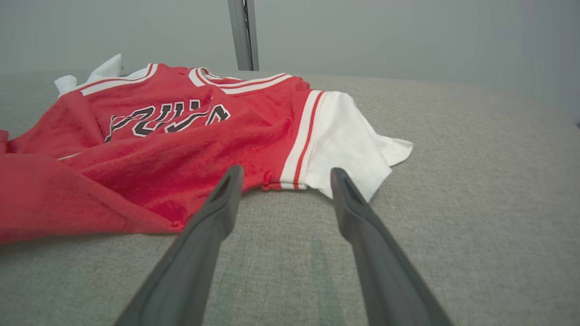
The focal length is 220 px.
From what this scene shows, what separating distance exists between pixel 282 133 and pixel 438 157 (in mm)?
143

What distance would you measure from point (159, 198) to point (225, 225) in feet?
0.316

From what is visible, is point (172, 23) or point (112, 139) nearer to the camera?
point (112, 139)

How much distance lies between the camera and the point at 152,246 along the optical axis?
0.140 meters

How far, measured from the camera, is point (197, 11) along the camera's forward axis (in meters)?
0.561

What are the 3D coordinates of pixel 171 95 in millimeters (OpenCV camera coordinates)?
(-130, -72, 244)

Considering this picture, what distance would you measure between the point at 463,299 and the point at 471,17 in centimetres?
64.3

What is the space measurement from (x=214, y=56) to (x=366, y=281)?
69.9 cm

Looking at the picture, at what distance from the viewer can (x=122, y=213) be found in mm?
135

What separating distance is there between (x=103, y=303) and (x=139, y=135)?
0.438 ft

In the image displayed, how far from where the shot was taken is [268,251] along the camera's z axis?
0.138 meters

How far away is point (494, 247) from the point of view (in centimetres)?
13.9

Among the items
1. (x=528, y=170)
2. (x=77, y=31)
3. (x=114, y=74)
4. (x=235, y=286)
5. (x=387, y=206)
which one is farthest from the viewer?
(x=77, y=31)

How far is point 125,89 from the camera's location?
267 millimetres

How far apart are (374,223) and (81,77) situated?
0.486 metres

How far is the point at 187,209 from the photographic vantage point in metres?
0.146

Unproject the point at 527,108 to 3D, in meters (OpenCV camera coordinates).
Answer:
(0.323, -0.070, 0.285)

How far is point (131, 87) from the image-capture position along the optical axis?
27.4 cm

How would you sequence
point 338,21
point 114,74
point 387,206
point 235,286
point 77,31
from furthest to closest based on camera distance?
1. point 77,31
2. point 338,21
3. point 114,74
4. point 387,206
5. point 235,286

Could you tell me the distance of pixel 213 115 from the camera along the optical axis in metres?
0.202

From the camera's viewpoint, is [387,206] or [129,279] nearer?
[129,279]

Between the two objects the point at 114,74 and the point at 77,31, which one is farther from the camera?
the point at 77,31

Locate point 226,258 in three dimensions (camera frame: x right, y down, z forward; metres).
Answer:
(-0.038, 0.060, 0.135)
